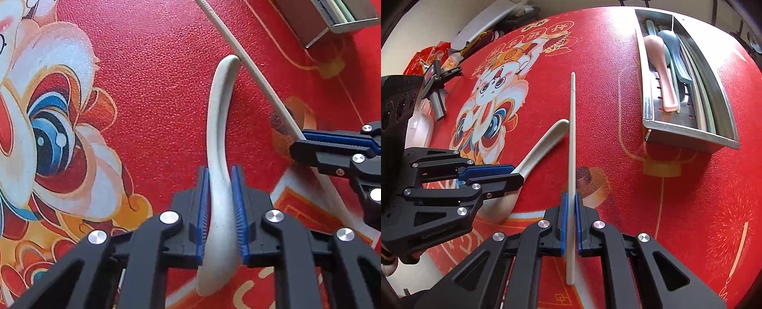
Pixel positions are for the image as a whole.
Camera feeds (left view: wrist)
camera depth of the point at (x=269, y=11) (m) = 0.162
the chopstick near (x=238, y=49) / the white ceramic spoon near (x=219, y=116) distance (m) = 0.044
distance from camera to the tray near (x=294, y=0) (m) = 0.140
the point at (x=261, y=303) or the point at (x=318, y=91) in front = point at (x=261, y=303)
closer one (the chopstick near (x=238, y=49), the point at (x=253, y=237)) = point at (x=253, y=237)
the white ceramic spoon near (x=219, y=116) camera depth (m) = 0.137
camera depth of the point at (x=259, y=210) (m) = 0.089
